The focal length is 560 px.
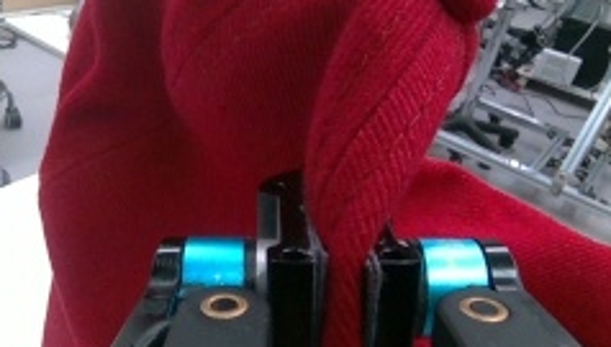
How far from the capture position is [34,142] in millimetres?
1717

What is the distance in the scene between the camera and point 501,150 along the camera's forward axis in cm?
237.2

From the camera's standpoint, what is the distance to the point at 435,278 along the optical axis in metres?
0.082

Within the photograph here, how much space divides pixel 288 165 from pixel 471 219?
0.045m

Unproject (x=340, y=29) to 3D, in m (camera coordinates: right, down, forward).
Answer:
(0.006, -0.026, 0.101)

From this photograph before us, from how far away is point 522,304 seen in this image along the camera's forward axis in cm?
7.5

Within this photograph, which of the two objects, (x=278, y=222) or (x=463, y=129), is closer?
(x=278, y=222)

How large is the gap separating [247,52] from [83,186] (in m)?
0.066

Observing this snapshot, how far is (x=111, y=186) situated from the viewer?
14.8 centimetres

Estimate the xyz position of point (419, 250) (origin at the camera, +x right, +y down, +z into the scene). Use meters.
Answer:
(0.017, 0.012, 0.086)

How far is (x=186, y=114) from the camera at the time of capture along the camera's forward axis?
12.5 centimetres

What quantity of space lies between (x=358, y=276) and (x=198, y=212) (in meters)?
0.062

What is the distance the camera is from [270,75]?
11.3 cm

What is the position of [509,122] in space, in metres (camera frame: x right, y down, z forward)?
(0.930, -0.233, 2.629)

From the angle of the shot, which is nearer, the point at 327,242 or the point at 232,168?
the point at 327,242

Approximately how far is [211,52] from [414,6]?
0.047m

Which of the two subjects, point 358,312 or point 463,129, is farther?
point 463,129

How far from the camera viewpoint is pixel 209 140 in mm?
124

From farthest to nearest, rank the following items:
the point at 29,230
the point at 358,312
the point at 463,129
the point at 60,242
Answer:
1. the point at 463,129
2. the point at 29,230
3. the point at 60,242
4. the point at 358,312

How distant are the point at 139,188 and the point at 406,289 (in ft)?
0.287

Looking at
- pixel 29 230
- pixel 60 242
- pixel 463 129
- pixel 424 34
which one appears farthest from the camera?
pixel 463 129

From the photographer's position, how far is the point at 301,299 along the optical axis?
83 millimetres

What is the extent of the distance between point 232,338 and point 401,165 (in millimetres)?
41
